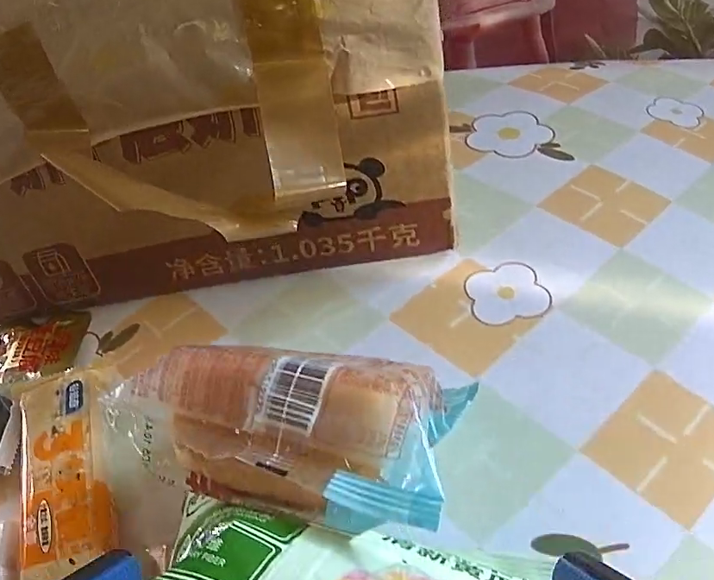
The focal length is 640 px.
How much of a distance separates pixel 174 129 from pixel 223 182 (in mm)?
35

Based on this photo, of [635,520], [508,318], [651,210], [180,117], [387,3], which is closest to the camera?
[635,520]

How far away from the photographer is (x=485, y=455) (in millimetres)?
242

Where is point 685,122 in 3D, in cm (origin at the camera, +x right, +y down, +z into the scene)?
(21.8, -12.0, 38.5)

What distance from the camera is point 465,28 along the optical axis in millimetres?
694

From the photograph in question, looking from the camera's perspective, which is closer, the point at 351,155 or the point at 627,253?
the point at 351,155

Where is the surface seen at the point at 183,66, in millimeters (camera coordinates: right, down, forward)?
(-69, -93, 245)

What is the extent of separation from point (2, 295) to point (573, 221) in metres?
0.321

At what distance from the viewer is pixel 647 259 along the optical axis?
0.302 m

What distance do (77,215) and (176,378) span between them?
14.7 cm

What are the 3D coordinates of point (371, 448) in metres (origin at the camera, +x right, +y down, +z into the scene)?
(0.004, 0.042, 0.168)

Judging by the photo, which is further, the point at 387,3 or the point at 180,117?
the point at 180,117

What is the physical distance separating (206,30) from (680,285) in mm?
241

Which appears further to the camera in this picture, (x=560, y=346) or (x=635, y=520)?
(x=560, y=346)

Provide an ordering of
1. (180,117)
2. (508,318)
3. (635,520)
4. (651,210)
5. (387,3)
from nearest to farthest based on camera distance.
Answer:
(635,520)
(387,3)
(180,117)
(508,318)
(651,210)

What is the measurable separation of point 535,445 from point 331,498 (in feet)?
0.351

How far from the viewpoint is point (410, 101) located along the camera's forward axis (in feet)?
0.865

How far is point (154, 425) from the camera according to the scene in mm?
193

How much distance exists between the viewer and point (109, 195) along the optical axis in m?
0.287

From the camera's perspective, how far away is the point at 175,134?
0.269 meters

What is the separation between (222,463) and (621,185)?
0.908 ft

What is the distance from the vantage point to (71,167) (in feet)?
0.898

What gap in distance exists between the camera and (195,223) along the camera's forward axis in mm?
305
